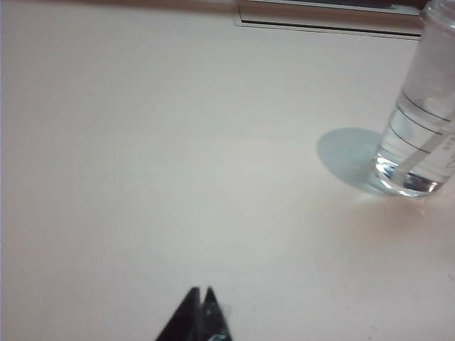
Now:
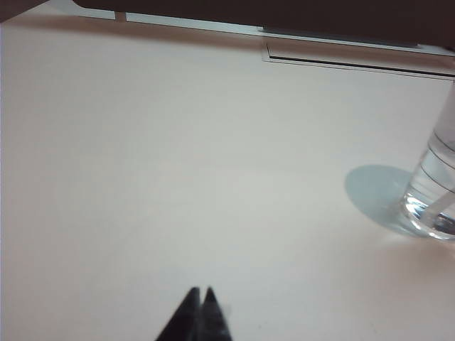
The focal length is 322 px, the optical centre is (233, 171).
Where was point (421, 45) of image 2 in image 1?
[394, 6]
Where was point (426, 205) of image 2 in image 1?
[396, 165]
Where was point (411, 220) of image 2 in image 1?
[382, 180]
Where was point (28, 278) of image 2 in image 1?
out of view
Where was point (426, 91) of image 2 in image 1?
[398, 51]
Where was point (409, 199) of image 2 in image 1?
[379, 159]
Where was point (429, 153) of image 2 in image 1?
[397, 112]
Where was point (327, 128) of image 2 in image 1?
[300, 94]
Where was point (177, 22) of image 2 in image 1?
out of view
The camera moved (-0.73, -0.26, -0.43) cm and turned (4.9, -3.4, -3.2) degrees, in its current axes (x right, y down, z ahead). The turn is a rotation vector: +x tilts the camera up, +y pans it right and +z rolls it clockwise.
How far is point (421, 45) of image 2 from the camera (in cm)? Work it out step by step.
In image 1: (394, 6)
Lens distortion: small
Corrected for the turn = (394, 6) rotated by (-4.9, 3.4, 3.2) degrees = (420, 44)
Disparity in x = 420 - 421 = -1 px, too small to triangulate
Estimated depth ~ 73.8 cm
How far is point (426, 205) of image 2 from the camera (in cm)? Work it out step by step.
In image 1: (396, 165)
Lens distortion: small
Corrected for the turn = (396, 165) rotated by (-4.9, 3.4, 3.2) degrees = (421, 203)
Disparity in x = 421 - 426 = -5 px, too small to triangulate
Estimated depth ~ 28.6 cm
